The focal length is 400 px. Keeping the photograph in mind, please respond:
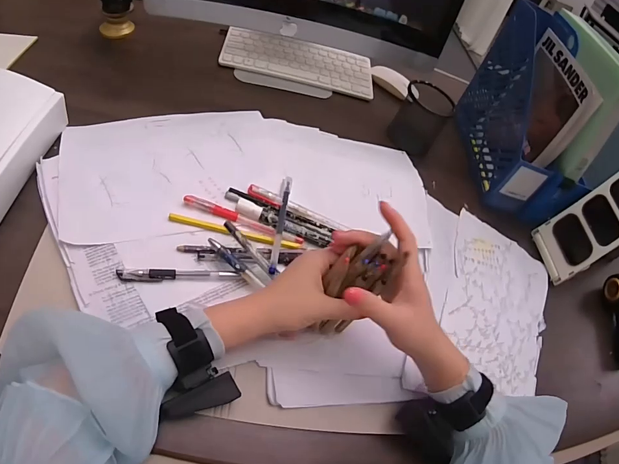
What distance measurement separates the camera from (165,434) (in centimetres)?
33.8

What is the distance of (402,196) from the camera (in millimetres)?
548

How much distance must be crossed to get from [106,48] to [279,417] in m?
0.653

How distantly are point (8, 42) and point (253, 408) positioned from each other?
697mm

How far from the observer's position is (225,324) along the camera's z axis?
331mm

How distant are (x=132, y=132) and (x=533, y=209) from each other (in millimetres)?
648

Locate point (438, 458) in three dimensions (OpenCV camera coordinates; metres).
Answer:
(0.145, 0.242, 0.361)

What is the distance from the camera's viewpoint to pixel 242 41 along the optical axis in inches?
25.82

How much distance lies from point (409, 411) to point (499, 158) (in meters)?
0.434

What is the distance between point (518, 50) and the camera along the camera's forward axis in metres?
0.557

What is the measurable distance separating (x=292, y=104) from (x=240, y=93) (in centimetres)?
8.5

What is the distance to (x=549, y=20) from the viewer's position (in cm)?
55.2

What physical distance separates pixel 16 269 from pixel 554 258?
2.527ft

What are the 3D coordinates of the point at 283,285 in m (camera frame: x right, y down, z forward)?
(-0.022, 0.048, 0.354)

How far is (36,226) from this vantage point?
0.382 m

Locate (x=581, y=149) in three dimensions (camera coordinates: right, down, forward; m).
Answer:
(0.443, -0.119, 0.520)

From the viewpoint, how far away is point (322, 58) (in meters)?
0.691

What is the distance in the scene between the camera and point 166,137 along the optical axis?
502 millimetres
